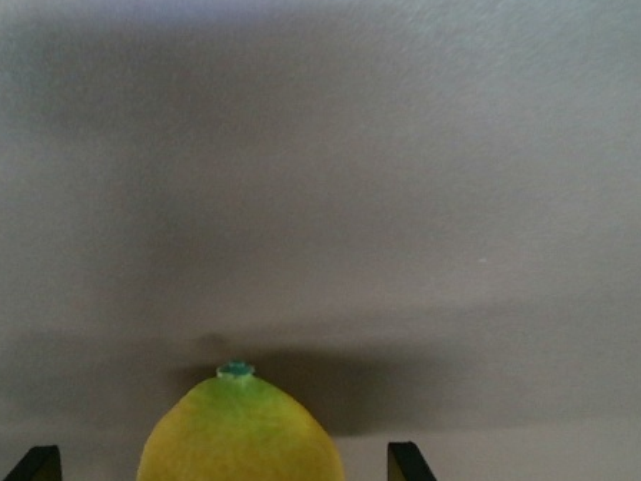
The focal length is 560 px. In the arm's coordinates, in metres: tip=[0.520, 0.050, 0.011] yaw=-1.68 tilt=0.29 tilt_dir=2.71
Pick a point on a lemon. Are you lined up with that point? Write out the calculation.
Lemon: pixel (238, 478)
Going straight down, the gripper lands at: (226, 451)
Error right in the image ≈ 0.007 m
Error up in the image ≈ 0.018 m, ignoring height (the point only appears below the landing spot because of the viewpoint)
Image right, in the arm's axes = (cos(yaw), sin(yaw)) = (cos(-1.68), sin(-1.68)) = (-0.109, -0.994)
Image up, in the arm's axes = (-sin(yaw), cos(yaw)) = (0.994, -0.109)
Move = error right * image right + error up * image up = 0.007 * (-0.109, -0.994) + 0.018 * (0.994, -0.109) = (0.017, -0.009) m
Goal = tip + move = (0.520, 0.050) + (0.017, -0.009) = (0.537, 0.041) m
Length of the move = sqrt(0.017^2 + (-0.009)^2) = 0.019 m
Lined up (within 0.02 m)? 0.019 < 0.02, so yes
